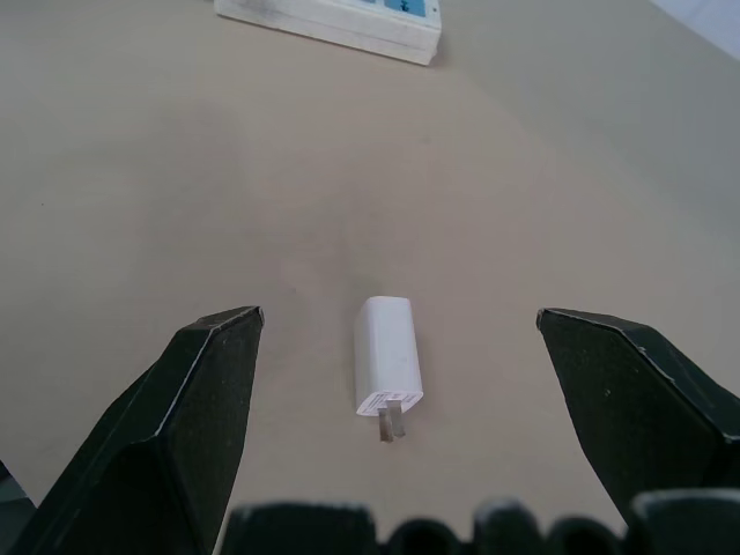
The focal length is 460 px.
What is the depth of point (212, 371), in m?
0.072
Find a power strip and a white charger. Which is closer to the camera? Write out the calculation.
Power strip: at (401, 29), depth: about 33.9 cm
White charger: at (386, 357), depth: about 19.4 cm
Depths: 19.4 < 33.9
Answer: white charger
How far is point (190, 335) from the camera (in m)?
0.073
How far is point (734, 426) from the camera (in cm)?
5.7
